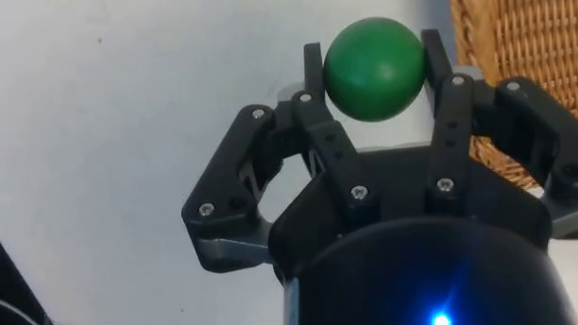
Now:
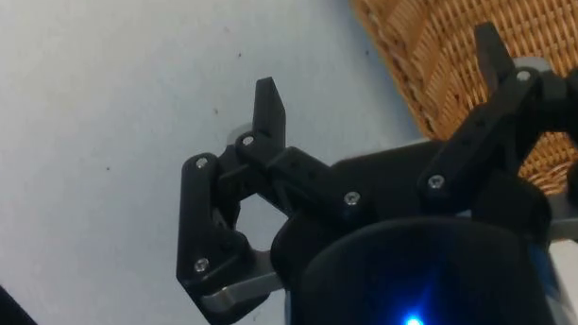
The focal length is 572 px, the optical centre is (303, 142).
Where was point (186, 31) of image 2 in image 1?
out of view
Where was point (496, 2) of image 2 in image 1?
out of view
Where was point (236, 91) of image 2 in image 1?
out of view
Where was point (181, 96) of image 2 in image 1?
out of view
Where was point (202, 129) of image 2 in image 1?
[216, 14]
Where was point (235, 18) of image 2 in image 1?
out of view
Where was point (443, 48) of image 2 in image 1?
out of view
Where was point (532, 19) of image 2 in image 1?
out of view
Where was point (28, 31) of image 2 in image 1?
out of view
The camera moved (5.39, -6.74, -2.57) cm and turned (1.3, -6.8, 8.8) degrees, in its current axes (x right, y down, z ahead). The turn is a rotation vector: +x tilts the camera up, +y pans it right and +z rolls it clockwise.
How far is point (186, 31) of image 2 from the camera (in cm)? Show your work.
In image 1: out of view, so can't triangulate
Depth by eye ≈ 40.9 cm
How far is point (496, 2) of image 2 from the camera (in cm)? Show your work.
In image 1: out of view, so can't triangulate
Depth by eye ≈ 37.8 cm
